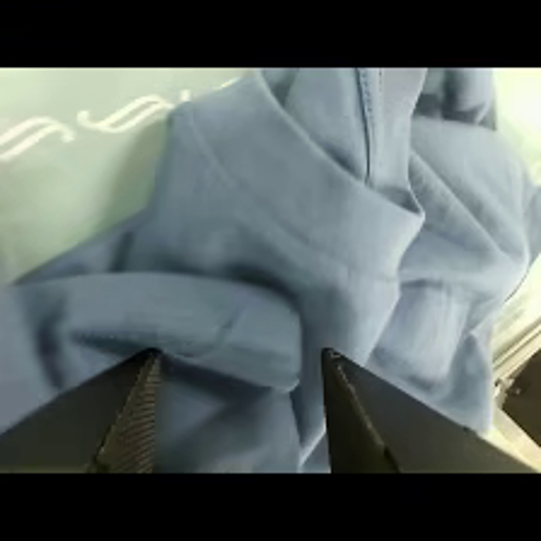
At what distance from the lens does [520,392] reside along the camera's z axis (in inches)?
21.80

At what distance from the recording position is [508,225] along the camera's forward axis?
0.873 ft

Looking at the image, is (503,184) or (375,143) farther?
(503,184)

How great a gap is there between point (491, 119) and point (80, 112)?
0.208 m

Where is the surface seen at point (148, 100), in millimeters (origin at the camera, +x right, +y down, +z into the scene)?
(-33, -56, 182)

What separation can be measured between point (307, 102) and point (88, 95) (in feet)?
0.212

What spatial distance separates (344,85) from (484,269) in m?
0.121

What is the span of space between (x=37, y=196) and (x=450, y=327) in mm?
178

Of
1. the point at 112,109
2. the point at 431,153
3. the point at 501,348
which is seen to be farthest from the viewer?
the point at 501,348

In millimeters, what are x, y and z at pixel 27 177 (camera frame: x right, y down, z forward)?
(-65, -30, 167)

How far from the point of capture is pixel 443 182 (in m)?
0.242

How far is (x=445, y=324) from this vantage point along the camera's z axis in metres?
0.251

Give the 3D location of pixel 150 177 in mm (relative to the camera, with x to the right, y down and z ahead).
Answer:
(-34, -35, 196)

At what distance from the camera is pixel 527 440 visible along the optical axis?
503 millimetres

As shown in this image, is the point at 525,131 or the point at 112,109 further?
the point at 525,131

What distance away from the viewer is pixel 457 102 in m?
0.266

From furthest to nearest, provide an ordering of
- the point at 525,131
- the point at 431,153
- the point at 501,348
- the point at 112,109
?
1. the point at 501,348
2. the point at 525,131
3. the point at 431,153
4. the point at 112,109

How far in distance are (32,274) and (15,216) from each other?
21mm

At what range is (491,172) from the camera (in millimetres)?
271

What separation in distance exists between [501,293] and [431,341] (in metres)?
0.051

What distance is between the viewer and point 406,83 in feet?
0.648

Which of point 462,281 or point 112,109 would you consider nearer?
point 112,109

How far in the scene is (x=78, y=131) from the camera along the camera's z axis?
17.1 centimetres
